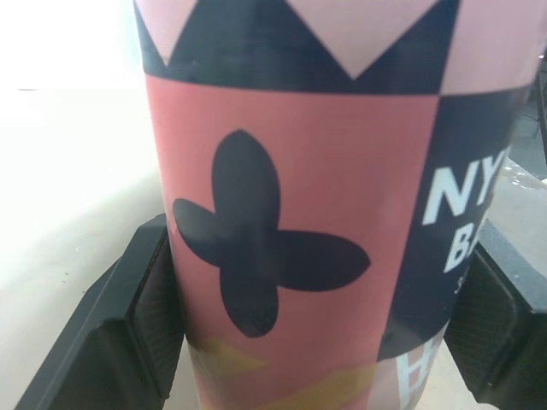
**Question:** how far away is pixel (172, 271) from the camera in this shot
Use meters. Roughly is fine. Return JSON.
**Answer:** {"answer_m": 0.07}

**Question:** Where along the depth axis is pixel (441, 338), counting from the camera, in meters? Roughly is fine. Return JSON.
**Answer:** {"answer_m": 0.07}

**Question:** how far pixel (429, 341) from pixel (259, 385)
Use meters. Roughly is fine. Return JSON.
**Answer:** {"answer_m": 0.03}

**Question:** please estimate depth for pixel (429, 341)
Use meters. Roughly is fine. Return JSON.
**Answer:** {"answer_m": 0.06}

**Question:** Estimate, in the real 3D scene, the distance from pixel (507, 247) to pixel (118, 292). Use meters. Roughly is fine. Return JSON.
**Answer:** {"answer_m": 0.07}

